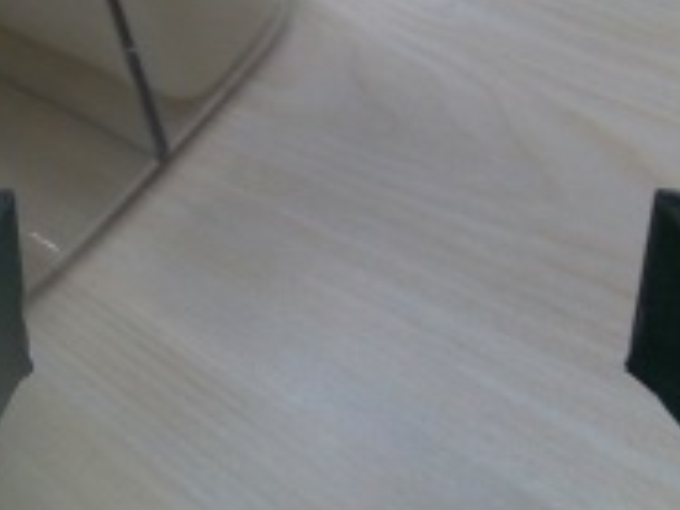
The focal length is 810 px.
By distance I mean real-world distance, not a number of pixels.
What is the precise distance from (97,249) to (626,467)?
118mm

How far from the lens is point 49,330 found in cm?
17.2

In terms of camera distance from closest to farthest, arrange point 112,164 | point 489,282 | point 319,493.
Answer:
point 319,493
point 489,282
point 112,164

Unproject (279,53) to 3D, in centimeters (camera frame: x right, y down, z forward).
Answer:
(-1.7, -5.5, 21.3)

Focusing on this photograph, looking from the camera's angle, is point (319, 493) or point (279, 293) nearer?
point (319, 493)

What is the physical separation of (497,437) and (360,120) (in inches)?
3.28

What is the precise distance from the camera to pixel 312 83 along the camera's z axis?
207 millimetres

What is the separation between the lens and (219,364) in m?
0.17

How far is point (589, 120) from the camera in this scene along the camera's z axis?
19.5 centimetres

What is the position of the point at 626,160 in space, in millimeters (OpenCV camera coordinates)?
(64, -22, 188)

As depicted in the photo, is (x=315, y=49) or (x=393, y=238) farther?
(x=315, y=49)

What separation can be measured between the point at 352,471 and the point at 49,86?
0.13 m

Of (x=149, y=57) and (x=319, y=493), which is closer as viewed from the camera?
(x=319, y=493)

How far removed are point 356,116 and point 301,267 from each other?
0.04m

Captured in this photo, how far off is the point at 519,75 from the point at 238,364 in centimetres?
10.1

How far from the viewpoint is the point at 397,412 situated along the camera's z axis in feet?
0.52

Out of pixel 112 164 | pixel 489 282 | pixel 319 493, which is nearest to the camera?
pixel 319 493

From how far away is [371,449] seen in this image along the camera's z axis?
0.511ft

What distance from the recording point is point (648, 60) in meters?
0.20

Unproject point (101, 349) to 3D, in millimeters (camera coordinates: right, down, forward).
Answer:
(-51, 20, 169)

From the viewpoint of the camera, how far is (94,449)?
6.22 inches

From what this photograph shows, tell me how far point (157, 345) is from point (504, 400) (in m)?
0.07

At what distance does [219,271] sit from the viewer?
0.18 m
